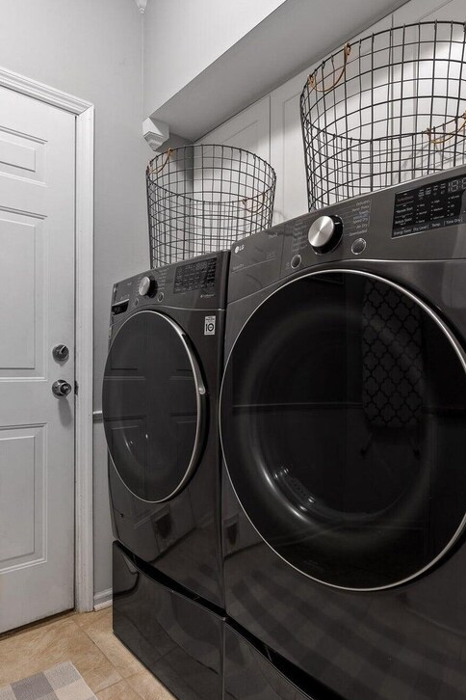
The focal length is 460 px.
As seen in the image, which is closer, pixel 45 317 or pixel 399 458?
pixel 399 458

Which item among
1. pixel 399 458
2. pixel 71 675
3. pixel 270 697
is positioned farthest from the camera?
pixel 71 675

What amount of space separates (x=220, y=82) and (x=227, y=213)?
18.2 inches

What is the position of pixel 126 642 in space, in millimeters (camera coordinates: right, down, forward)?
(-367, 1009, 1554)

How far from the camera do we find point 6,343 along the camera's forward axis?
1.68 metres

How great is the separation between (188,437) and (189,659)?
0.63 m

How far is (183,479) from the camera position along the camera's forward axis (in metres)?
1.22

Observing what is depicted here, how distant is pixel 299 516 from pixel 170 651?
0.78m

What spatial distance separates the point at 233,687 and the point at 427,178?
3.80ft

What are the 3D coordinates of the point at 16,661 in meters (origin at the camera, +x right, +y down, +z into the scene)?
(-0.71, 1.03, 1.49)

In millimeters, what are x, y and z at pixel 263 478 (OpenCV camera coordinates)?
(64, 273, 968)

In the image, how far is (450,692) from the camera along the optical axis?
68 cm

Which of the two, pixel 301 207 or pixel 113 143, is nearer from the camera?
pixel 301 207

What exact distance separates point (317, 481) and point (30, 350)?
1281 mm

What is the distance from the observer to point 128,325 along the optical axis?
1516 millimetres

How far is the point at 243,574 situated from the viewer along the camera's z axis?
3.38 feet

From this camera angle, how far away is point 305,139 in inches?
52.4

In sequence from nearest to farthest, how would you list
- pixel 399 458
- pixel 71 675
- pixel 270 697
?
pixel 399 458 < pixel 270 697 < pixel 71 675

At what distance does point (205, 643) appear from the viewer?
1.18 meters

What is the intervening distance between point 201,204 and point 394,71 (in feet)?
3.07

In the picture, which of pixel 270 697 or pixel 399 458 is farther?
pixel 270 697

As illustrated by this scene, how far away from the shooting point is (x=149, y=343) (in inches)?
54.9

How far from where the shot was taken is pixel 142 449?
4.62 ft
